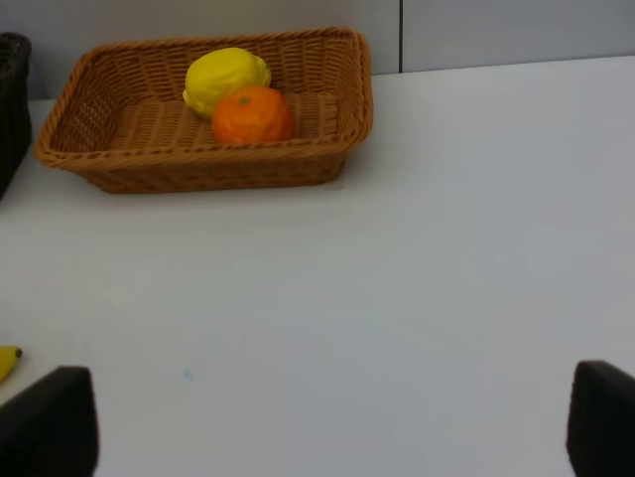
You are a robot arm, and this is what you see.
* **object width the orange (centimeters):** 7.0
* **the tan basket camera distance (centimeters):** 63.4
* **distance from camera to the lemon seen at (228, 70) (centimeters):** 56.7
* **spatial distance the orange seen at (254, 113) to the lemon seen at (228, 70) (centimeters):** 6.7
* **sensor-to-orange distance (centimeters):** 53.0
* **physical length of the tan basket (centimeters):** 29.5
